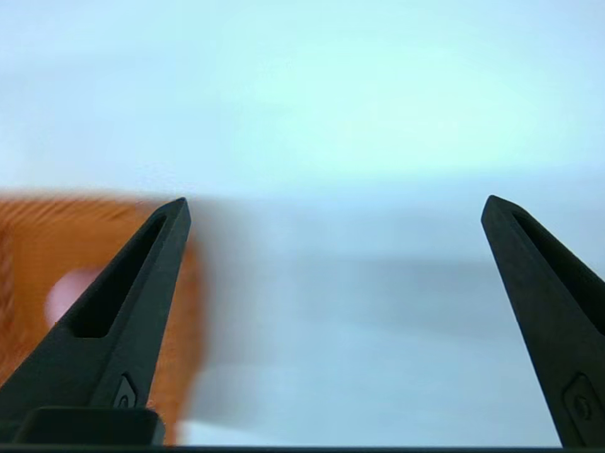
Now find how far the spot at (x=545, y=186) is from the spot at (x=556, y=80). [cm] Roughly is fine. Straight line: 7 centimetres.
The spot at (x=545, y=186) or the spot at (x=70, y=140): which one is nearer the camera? The spot at (x=545, y=186) sits closer.
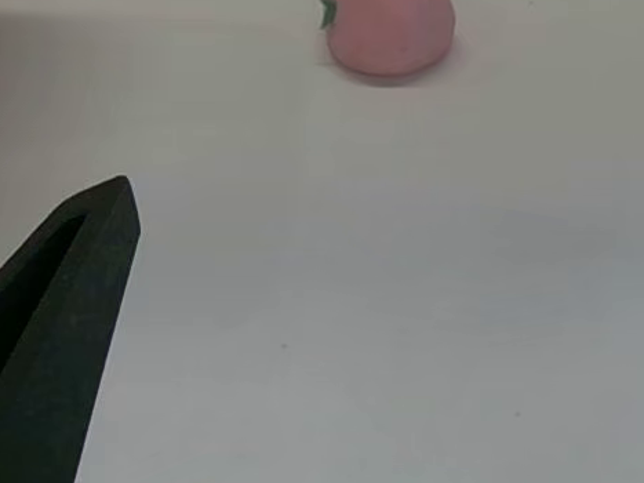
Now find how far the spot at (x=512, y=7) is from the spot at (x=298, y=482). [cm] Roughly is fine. Straight line: 29 centimetres.
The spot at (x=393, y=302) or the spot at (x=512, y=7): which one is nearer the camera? The spot at (x=393, y=302) sits closer.
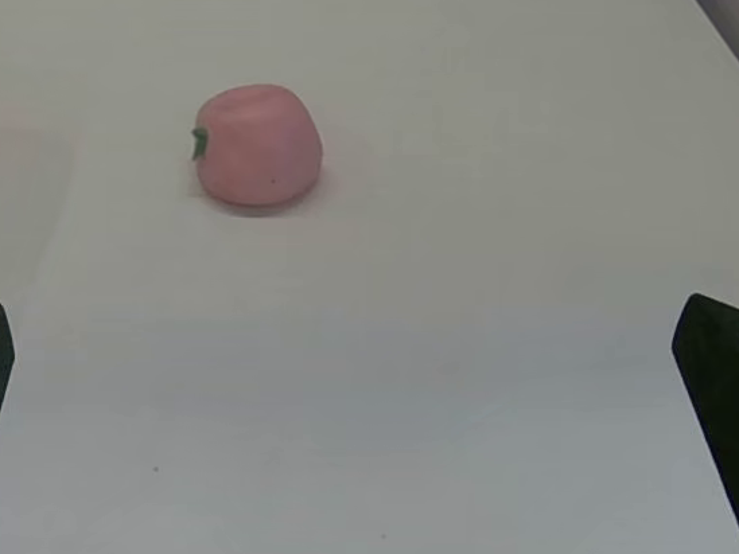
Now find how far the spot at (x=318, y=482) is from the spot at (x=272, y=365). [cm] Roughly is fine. Straight line: 6 centimetres.
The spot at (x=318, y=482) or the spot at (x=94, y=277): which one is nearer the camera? The spot at (x=318, y=482) sits closer.
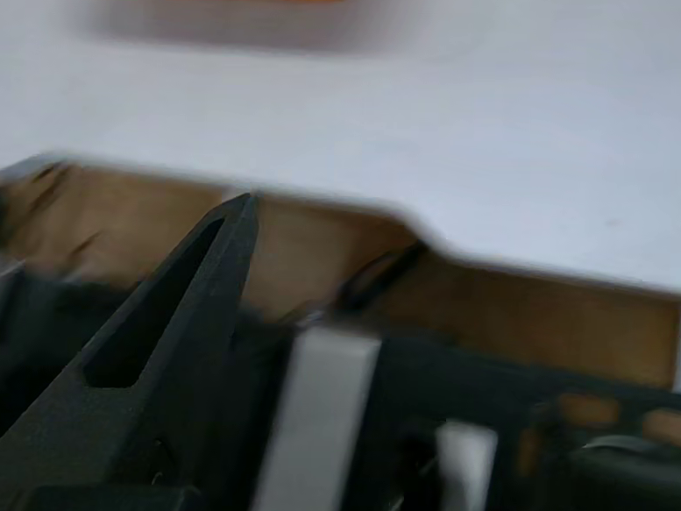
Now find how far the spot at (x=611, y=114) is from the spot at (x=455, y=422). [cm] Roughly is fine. Straight line: 21 centimetres.
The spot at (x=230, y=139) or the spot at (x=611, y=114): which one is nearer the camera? The spot at (x=611, y=114) sits closer.
